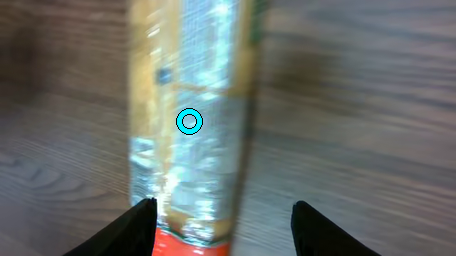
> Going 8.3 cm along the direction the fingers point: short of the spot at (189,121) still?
no
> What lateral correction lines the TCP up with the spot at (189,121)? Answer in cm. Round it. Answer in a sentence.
The off-center distance of the spot at (189,121) from the gripper centerline is 2 cm to the left.
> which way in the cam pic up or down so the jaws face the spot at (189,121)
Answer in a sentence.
The gripper, to aim squarely at the spot at (189,121), must move in the image up.
